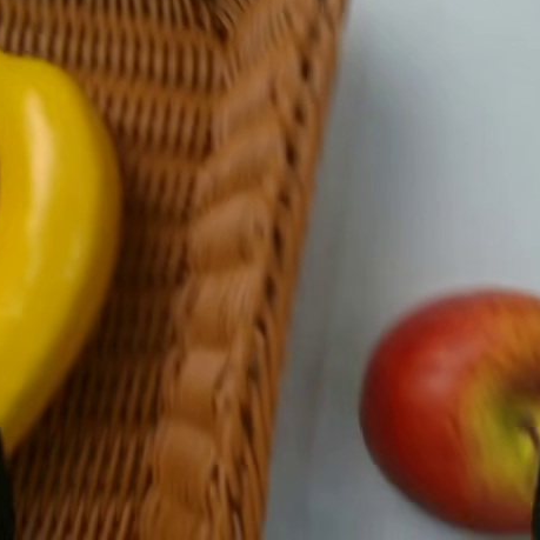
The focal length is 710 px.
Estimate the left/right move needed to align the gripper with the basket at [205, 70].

left: 0.7 in

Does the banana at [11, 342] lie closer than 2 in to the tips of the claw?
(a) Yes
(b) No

(b)

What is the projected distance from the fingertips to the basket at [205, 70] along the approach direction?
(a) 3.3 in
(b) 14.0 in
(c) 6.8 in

(c)

